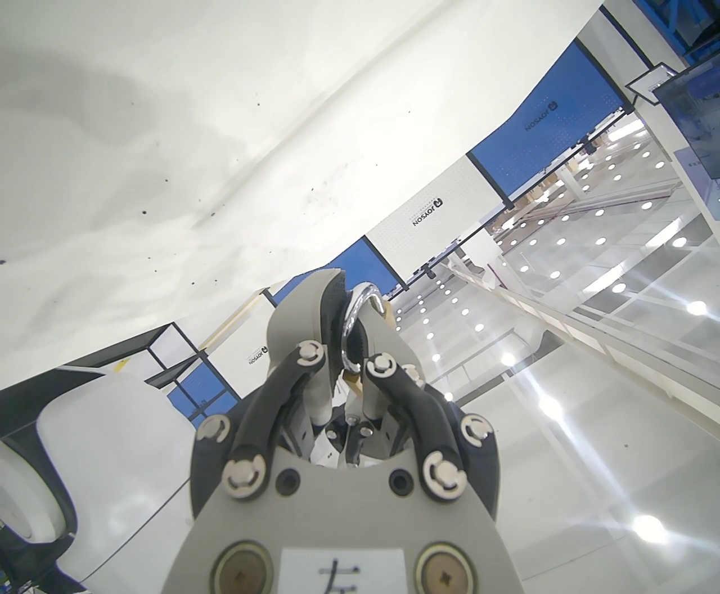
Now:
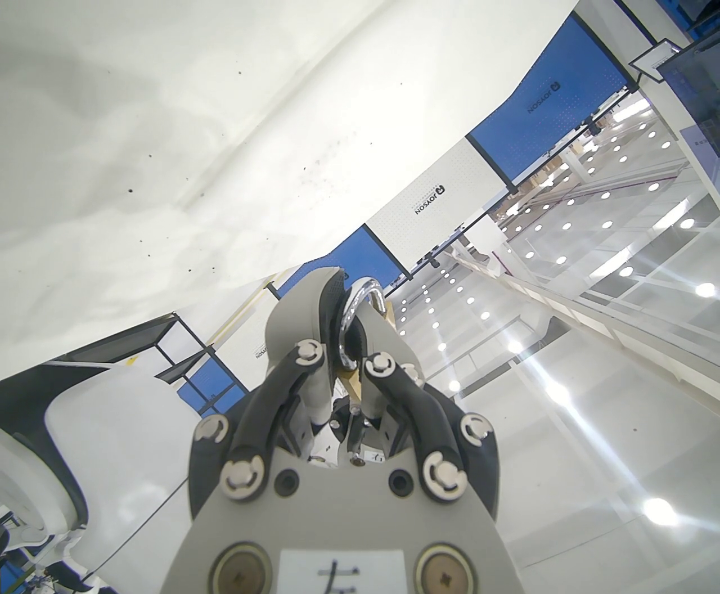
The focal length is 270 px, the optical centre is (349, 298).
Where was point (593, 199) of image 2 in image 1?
[587, 216]
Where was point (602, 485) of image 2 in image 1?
[593, 500]
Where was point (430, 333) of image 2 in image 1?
[425, 344]
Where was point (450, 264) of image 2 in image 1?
[446, 275]
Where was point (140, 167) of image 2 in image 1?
[155, 190]
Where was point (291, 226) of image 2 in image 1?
[294, 241]
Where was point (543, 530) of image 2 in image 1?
[533, 546]
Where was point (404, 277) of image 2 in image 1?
[400, 287]
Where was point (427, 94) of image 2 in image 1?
[432, 119]
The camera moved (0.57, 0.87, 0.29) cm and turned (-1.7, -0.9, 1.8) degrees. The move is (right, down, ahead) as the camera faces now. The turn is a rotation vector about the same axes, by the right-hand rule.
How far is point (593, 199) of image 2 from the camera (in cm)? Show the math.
Same point in image 1: (587, 216)
Lens distortion: too large to triangulate
Depth ~ 677.1 cm
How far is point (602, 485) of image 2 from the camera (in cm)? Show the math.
Same point in image 1: (593, 500)
Lens distortion: too large to triangulate
Depth ~ 505.3 cm
